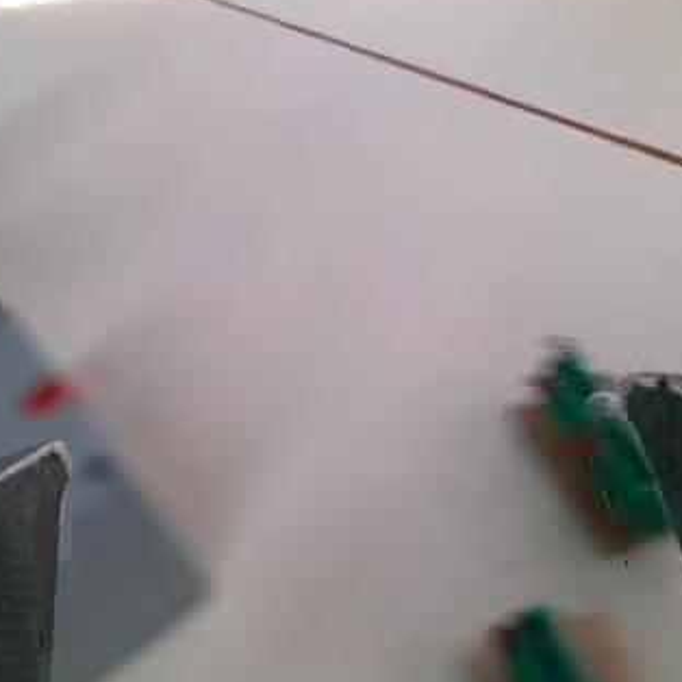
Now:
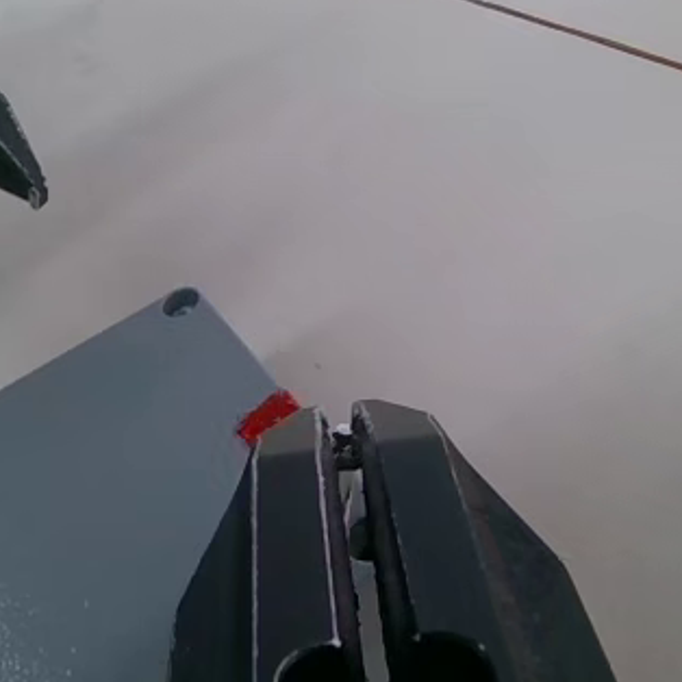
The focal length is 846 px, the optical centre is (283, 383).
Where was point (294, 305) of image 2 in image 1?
[107, 306]
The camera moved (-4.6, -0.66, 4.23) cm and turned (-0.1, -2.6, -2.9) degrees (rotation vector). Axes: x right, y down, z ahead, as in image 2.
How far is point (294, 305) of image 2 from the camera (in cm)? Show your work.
In image 1: (107, 306)
Lens distortion: small
With the camera's turn undone = (107, 306) rotated by (0.1, 2.6, 2.9) degrees = (151, 297)
Shift in x = 151 - 294 = -143 px
Pixels from centre = 151 - 283 = -132 px
Depth = (focal length · move right - pixels from centre · move ahead) / shift = (846 · (-4.6) - (-132) · 4.23) / (-143) = (-3891.6 - (-558.36)) / (-143) = -3333.24 / (-143) = 23.3 cm
